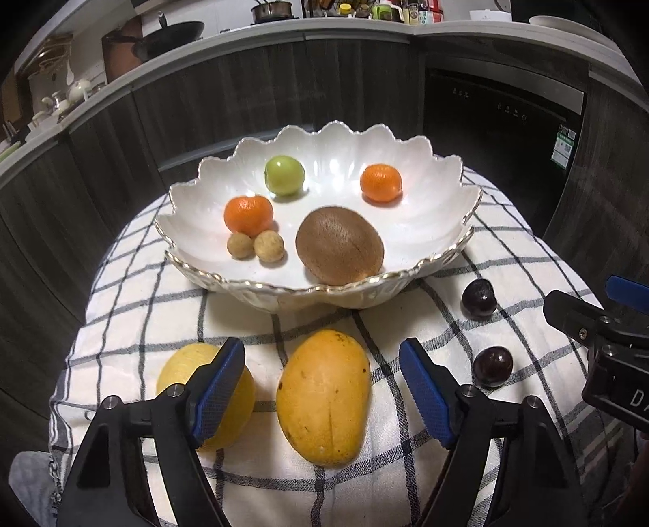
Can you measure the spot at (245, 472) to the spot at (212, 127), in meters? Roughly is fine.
About 0.89 m.
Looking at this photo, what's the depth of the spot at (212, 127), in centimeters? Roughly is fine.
About 67 cm.
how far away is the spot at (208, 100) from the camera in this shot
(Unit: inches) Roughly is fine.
About 24 in.
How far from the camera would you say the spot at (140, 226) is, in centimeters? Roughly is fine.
About 30 cm.
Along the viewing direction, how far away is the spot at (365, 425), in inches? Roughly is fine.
About 5 in.
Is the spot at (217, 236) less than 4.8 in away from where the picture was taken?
No.
